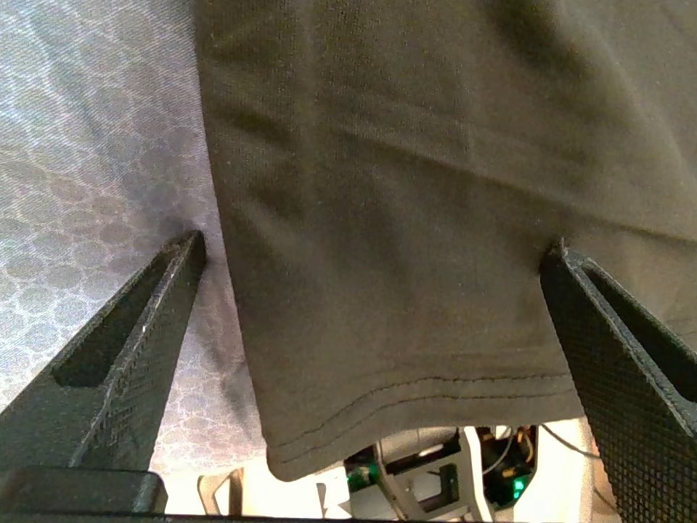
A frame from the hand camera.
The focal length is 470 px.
> Distance between the garment seen at (x=394, y=219) and the surface at (x=433, y=316) please
Report lengths in millimetres.
Approximately 36 millimetres.
> Distance between the surface at (x=656, y=269) and the surface at (x=483, y=314) please
Report lengths in millimetres.
Approximately 76 millimetres.
> Distance between the surface at (x=242, y=170) and the surface at (x=449, y=171) please
Report lengths in millimetres.
Approximately 61 millimetres.
> Distance between the surface at (x=694, y=187) and the surface at (x=303, y=383) please
Report lengths in millimetres.
Approximately 158 millimetres.
